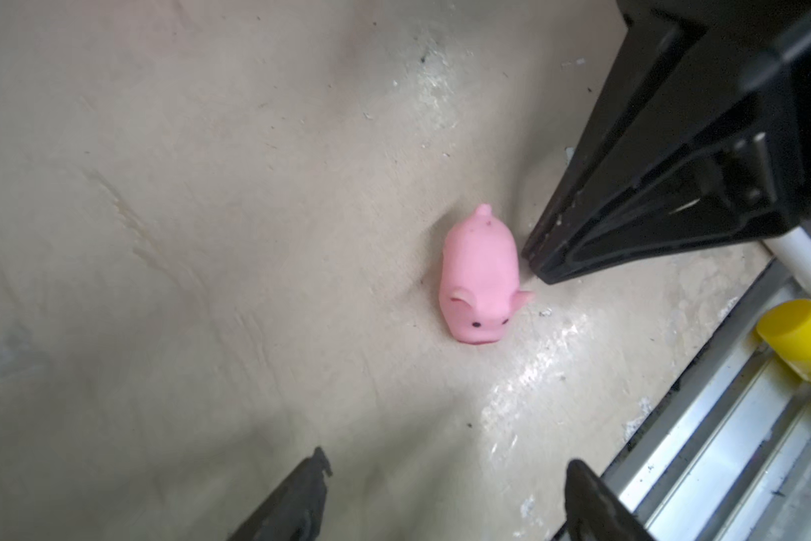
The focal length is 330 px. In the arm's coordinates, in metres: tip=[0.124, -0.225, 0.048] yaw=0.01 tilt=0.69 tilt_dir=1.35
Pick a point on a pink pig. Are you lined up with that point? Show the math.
Pink pig: at (479, 295)
Going straight down, the gripper lands at: (423, 448)
Error right in the picture: about 0.016 m
Error up in the picture: about 0.053 m
Picture right, in the arm's axes = (cos(yaw), sin(yaw)) = (cos(0.01), sin(0.01)) = (1.000, 0.010)
Picture up, in the arm's axes = (-sin(yaw), cos(yaw)) = (-0.010, 1.000)
Move = error right * picture right + error up * picture up = 0.016 * (1.000, 0.010) + 0.053 * (-0.010, 1.000) = (0.015, 0.053) m
Goal = tip + move = (0.124, -0.225) + (0.015, 0.053) = (0.139, -0.172) m
Distance to move = sqrt(0.015^2 + 0.053^2) = 0.055 m
Lined up (within 0.02 m)? 0.055 >= 0.02, so no
